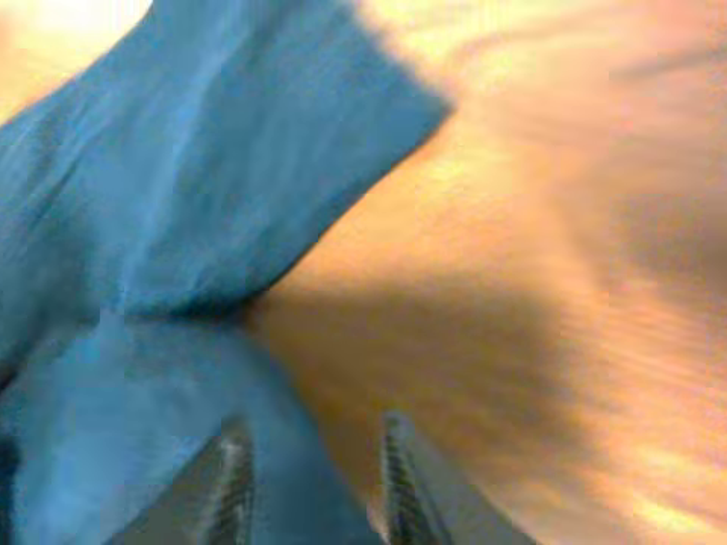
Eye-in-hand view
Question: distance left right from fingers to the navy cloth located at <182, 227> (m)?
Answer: 0.100 m to the left to line up with the navy cloth located at <182, 227>.

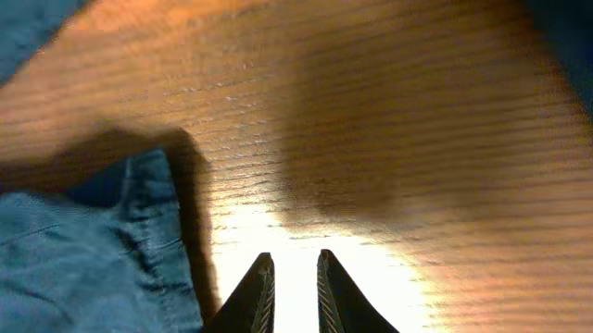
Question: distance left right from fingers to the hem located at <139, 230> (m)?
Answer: 0.061 m to the left to line up with the hem located at <139, 230>.

